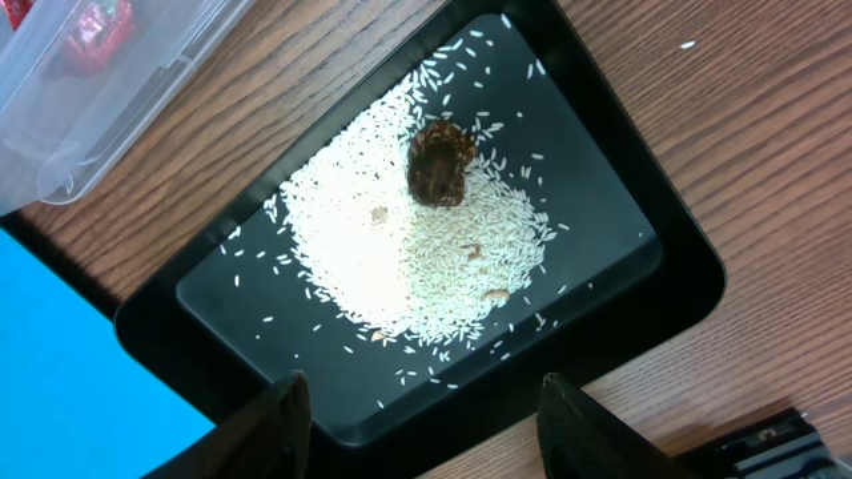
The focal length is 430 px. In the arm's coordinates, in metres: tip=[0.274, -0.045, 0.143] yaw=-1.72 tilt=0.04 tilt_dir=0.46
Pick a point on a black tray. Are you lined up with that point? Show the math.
Black tray: pixel (655, 277)
Spot straight below the gripper: (430, 207)
Gap right in the picture ~ 0.125 m
Gap up in the picture ~ -0.043 m
Picture right, in the arm's axes = (cos(yaw), sin(yaw)) = (cos(-1.72), sin(-1.72)) = (-0.149, -0.989)
Picture up, in the arm's axes = (-sin(yaw), cos(yaw)) = (0.989, -0.149)
Move = gap right * picture right + gap up * picture up = 0.125 * (-0.149, -0.989) + (-0.043) * (0.989, -0.149) = (-0.061, -0.117) m
Target = tip + move = (0.274, -0.045) + (-0.061, -0.117) = (0.213, -0.162) m
Length of the move = sqrt((-0.061)**2 + (-0.117)**2) = 0.132 m
Lined up (within 0.02 m)? 0.132 >= 0.02, so no
